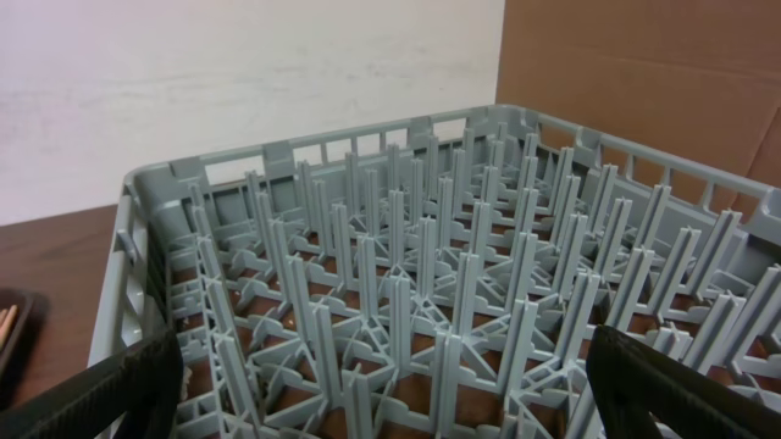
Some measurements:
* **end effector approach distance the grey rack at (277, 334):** 16.8 centimeters.
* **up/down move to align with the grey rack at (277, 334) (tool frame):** Down by 13.8 centimeters.
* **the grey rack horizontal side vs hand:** Left.
